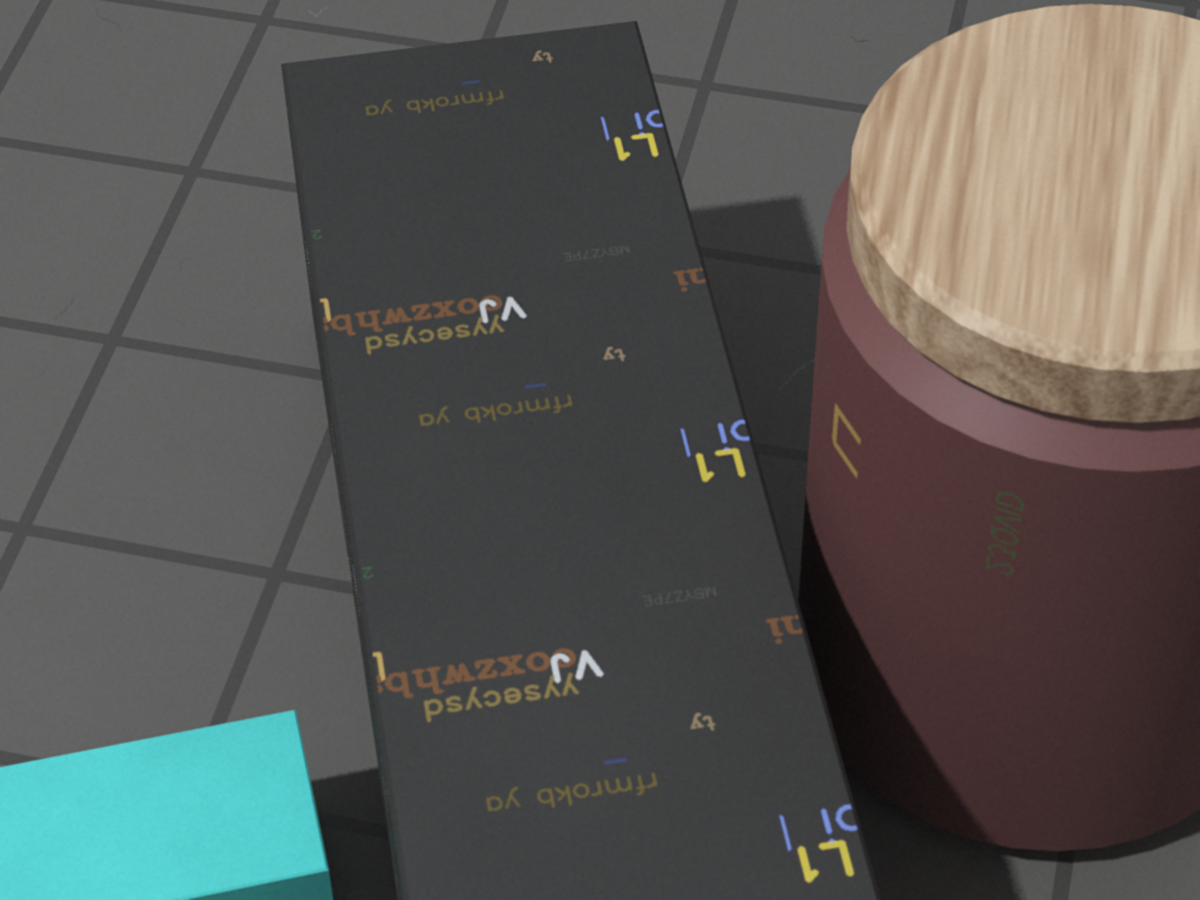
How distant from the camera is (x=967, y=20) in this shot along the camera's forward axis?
2.139ft

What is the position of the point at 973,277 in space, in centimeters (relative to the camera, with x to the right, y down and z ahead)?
(5.5, -2.6, 41.7)

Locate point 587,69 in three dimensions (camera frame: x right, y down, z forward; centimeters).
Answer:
(-0.2, -7.2, 53.6)

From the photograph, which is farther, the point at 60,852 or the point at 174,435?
the point at 174,435

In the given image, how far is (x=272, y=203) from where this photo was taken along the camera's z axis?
0.614 meters

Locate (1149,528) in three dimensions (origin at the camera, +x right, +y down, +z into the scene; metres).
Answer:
(0.084, 0.012, 0.429)

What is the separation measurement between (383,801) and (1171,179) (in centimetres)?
18.1

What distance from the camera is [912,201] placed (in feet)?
1.404

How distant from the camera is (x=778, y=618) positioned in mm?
449

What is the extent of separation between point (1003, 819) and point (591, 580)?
0.091 metres

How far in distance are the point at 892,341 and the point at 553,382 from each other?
0.243ft

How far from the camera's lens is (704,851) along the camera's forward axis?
420mm

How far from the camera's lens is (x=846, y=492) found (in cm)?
46.0

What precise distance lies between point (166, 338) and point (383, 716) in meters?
0.174

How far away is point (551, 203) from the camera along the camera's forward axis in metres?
0.512

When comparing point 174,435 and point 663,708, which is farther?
point 174,435

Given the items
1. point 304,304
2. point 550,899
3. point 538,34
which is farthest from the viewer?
point 304,304

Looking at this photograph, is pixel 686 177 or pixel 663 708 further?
pixel 686 177

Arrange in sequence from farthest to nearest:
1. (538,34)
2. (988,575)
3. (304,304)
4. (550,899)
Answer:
(304,304), (538,34), (988,575), (550,899)

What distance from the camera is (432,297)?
49.6 centimetres

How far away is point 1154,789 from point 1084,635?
0.051 metres

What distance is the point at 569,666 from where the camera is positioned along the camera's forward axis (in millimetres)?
443

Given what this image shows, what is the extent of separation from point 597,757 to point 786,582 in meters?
0.046
